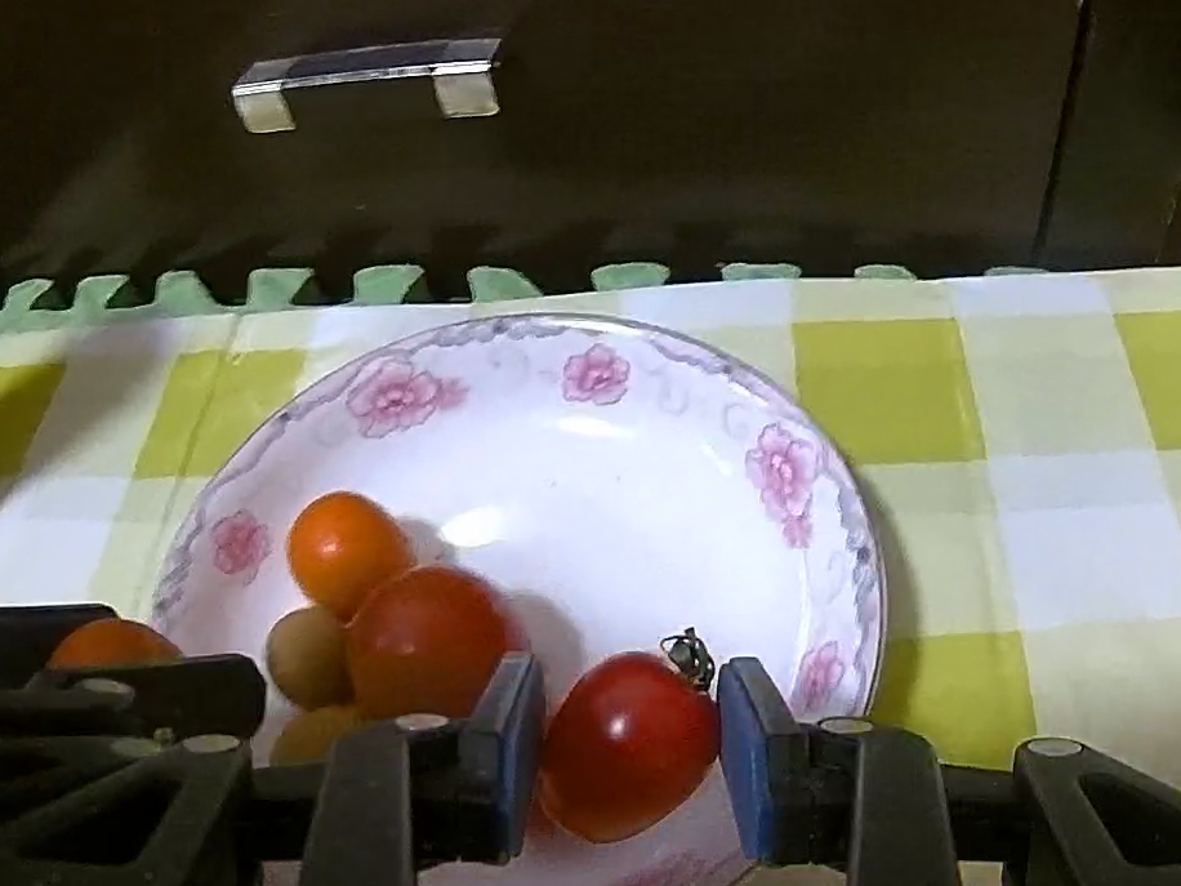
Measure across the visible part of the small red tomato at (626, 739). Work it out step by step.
True size ~ 2.6 cm
Endpoints: (603, 662), (652, 823)
Apparent size = sqrt((652 - 603)**2 + (823 - 662)**2) = 168 px
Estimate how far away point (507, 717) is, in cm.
11.6
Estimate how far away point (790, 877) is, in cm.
20.5
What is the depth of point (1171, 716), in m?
0.21
